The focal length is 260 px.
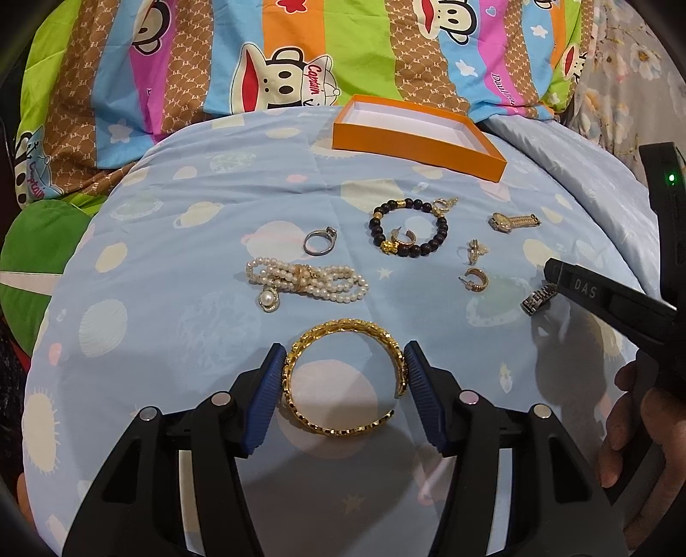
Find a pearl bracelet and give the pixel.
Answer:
(307, 281)

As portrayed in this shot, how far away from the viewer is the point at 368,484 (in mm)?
90

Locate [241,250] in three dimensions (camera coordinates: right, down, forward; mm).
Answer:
(-68, -19, 169)

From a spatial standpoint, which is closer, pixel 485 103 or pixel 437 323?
pixel 437 323

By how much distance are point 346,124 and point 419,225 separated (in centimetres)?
14.8

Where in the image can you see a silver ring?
(320, 242)

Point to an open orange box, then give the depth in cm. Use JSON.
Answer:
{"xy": [412, 137], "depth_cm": 25.1}

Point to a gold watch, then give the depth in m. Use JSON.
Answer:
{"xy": [512, 222], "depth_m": 0.213}

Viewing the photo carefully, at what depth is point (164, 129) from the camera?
395 mm

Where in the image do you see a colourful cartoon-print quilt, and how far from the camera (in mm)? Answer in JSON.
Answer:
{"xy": [257, 64], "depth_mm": 356}

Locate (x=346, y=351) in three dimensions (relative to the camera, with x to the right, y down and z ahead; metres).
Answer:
(0.002, 0.037, 0.130)

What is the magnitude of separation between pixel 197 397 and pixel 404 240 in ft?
0.54

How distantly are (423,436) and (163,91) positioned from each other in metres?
0.69

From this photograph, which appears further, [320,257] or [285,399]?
[320,257]

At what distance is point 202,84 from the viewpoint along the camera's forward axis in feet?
1.23

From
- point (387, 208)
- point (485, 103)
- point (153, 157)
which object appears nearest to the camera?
point (387, 208)

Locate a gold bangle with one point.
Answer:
(343, 377)

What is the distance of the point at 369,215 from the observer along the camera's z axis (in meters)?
0.20

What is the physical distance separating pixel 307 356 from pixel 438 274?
0.10m

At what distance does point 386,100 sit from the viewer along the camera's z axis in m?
0.39

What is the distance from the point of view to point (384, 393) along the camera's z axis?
0.384ft

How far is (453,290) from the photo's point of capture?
158 millimetres

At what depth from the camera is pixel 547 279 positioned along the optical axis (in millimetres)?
165
